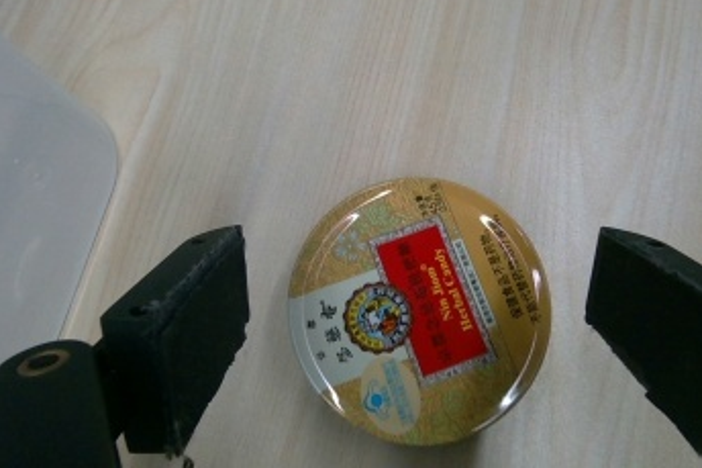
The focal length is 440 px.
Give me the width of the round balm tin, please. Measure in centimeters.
Roughly 6.9 cm
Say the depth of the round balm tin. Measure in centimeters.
Roughly 11.7 cm
